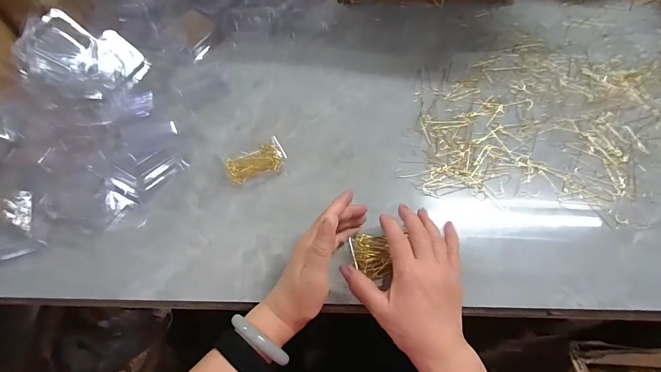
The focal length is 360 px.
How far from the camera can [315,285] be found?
32.8 centimetres

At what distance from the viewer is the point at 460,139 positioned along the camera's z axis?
515mm

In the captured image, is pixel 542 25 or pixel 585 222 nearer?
pixel 585 222

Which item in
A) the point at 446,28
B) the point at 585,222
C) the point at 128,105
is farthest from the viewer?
the point at 446,28

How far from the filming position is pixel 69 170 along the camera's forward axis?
1.436ft

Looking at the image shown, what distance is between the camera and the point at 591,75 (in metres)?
0.597

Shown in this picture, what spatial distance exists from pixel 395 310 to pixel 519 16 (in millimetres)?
621

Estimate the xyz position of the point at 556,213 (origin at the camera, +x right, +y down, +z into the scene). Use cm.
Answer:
(28.3, 3.4, 45.3)

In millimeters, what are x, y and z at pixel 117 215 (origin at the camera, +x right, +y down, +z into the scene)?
(-261, 36, 444)

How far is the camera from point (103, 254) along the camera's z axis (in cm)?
43.0

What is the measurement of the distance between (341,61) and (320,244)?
387 mm

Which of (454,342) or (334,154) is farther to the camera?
(334,154)

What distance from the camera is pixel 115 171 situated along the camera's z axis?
0.450 metres

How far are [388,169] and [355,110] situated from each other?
112mm

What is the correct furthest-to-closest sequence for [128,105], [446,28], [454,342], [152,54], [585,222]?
[446,28] → [152,54] → [128,105] → [585,222] → [454,342]

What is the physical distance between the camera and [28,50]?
0.497 m

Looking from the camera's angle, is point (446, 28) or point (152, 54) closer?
point (152, 54)

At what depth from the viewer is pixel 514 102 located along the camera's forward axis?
55.6 centimetres

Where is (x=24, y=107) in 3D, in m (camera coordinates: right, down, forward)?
(-0.395, -0.102, 0.467)

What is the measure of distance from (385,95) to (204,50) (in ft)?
1.010

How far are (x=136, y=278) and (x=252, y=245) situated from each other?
135mm

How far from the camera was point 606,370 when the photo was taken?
1.905 feet

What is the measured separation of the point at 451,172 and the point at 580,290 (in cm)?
19.5
